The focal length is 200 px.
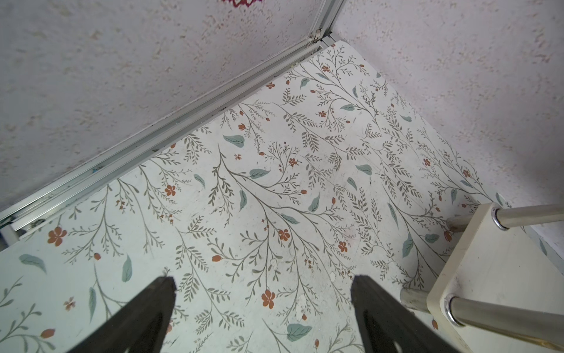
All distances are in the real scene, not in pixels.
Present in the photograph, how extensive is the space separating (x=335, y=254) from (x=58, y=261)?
32.5 cm

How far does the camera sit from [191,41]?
27.3 centimetres

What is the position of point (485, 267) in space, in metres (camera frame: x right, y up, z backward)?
(0.274, -0.109, -0.248)

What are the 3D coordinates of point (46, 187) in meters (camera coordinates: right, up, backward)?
(-0.292, -0.016, -0.259)

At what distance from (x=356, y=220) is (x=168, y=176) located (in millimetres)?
279

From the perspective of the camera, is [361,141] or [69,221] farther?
[361,141]

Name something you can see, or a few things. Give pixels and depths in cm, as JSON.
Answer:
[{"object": "floral mat", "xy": [275, 183], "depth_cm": 29.3}]

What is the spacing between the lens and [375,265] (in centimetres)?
28.5

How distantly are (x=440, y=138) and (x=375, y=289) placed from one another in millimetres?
461

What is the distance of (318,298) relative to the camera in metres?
0.254

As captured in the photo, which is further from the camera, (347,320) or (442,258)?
(442,258)

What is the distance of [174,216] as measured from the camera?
0.250 m

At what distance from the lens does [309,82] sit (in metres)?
0.374

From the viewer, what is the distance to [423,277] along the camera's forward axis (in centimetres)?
29.7

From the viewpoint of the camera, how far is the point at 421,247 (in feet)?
1.022

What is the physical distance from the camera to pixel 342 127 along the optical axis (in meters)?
0.356

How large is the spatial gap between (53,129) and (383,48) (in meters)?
0.565

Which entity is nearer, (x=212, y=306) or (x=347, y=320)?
(x=212, y=306)
